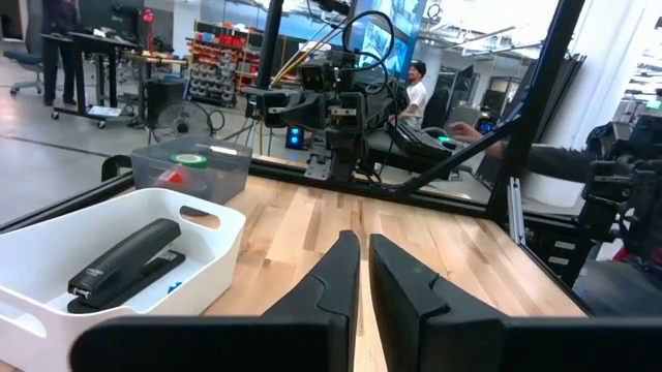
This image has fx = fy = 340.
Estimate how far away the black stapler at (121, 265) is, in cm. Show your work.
Actual size ≈ 5.2 cm
Endpoints: (110, 249), (139, 291)
Size in the image = √((139 - 110)² + (291 - 249)²) = 51 px
Depth = focal length · actual size / size in the image = 340 · 5.2 / 51 = 34.7 cm
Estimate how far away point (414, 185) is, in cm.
73.8
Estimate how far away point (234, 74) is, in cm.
344.8
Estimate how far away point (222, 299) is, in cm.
35.6
